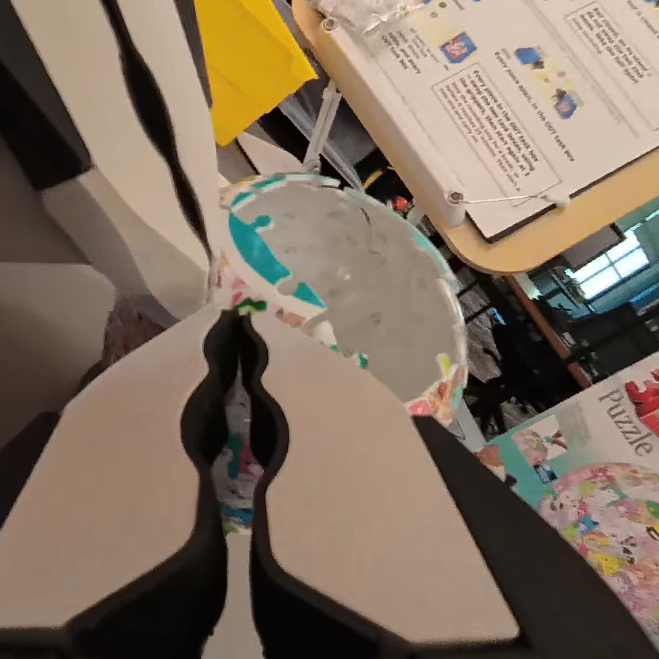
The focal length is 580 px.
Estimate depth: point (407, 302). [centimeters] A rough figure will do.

Approx. 19 centimeters.

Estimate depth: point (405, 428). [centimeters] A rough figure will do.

Approx. 9 centimeters.

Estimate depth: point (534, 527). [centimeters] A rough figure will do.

Approx. 8 centimeters.

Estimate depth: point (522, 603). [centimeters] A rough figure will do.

Approx. 7 centimeters.

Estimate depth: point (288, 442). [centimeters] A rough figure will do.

Approx. 9 centimeters.

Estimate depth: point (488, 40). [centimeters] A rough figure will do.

Approx. 55 centimeters.

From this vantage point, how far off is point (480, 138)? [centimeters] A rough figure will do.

Approx. 52 centimeters.

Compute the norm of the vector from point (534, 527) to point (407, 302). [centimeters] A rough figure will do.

Approx. 11 centimeters.

